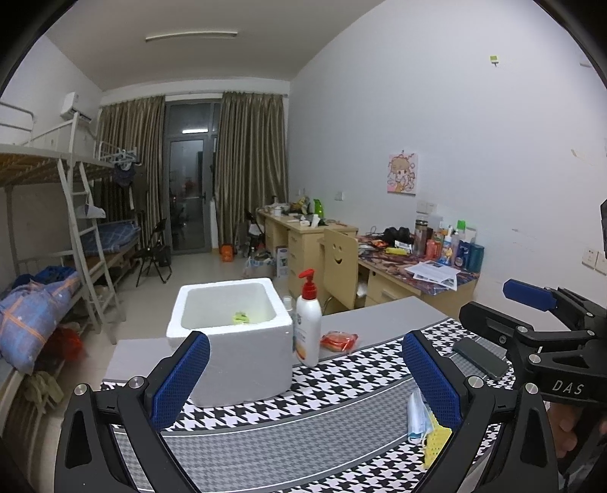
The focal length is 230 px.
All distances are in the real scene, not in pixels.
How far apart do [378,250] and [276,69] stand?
11.436 feet

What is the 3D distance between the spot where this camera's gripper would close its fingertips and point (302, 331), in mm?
306

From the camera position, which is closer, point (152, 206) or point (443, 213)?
point (443, 213)

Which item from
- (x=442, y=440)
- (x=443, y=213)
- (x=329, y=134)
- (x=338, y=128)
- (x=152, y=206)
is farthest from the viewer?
(x=152, y=206)

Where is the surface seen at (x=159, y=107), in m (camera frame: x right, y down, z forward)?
(-2.306, -2.471, 2.518)

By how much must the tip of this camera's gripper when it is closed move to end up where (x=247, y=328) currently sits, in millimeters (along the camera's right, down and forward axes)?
(-75, 50, 162)

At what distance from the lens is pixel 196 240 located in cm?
363.9

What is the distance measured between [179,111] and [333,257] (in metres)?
3.625

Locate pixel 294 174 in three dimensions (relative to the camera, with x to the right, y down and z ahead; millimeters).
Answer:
(-159, -1374, 3408)

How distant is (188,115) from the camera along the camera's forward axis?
2923 mm

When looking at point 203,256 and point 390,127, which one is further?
point 203,256

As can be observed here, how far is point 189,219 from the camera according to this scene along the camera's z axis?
137.42 inches

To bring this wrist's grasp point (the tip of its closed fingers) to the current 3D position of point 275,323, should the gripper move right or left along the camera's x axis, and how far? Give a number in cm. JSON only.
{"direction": "left", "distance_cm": 3.9}

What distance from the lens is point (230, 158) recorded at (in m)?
3.296

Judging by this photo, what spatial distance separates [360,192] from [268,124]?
7.867 feet

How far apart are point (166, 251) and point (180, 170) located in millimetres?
1390

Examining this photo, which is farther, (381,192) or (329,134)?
(329,134)

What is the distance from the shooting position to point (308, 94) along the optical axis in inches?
106.22

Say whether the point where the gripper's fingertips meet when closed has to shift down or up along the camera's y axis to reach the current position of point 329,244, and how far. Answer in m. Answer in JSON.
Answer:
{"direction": "up", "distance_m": 0.157}

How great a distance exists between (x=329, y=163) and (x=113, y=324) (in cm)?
277.8

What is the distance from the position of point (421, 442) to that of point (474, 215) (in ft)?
4.028

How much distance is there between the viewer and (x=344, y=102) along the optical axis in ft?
6.531

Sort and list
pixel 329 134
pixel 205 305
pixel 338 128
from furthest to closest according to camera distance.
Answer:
pixel 329 134 > pixel 338 128 > pixel 205 305

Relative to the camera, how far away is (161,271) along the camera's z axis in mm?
2802

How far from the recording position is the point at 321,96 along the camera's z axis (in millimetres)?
2379

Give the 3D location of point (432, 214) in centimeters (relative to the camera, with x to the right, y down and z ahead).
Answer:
(81.2, -31.8, 131.5)

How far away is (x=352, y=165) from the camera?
6.824ft
